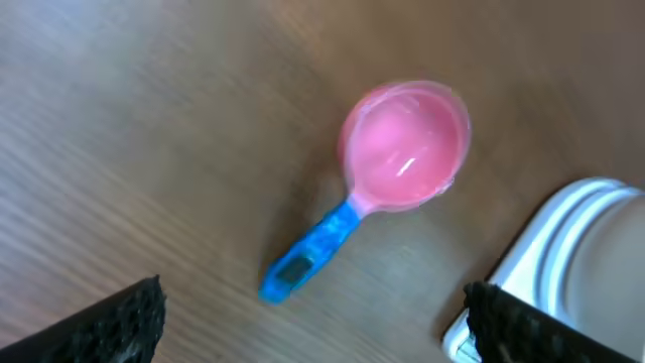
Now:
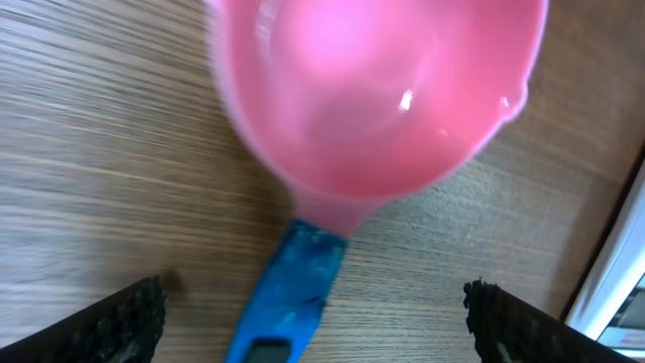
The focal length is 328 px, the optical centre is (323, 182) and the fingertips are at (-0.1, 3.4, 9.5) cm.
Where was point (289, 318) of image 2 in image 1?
[317, 251]
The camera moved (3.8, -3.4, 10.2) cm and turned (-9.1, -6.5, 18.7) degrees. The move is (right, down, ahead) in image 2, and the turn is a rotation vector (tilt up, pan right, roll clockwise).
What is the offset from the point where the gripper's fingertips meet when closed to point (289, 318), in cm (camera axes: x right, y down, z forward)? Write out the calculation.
Match in image 1: (317, 251)
Lens distortion: small
Without the rotation = (317, 251) rotated by (9.1, 6.5, -18.7) degrees = (367, 191)
Shift in y = 191 - 318 = -127 px
Pixels from centre = 191 - 182 = 9 px
Depth = (focal length * move down - pixels from centre * move ahead) / shift = (328 * (-3.4) - 9 * 10.2) / (-127) = (-1115.2 - 91.8) / (-127) = -1207 / (-127) = 9.5 cm
Right of the camera = (x - centre x) * depth / focal length = (289 - 323) * 9.5 / 328 = -1.0 cm
Down from the camera = (y - centre y) * depth / focal length = (318 - 182) * 9.5 / 328 = 3.9 cm
Offset = (right, down, depth) - fingertips = (-1.0, 3.9, 9.5) - (-0.1, 3.4, 9.5) = (-0.9, 0.5, 0.0) cm
Between the fingers? yes
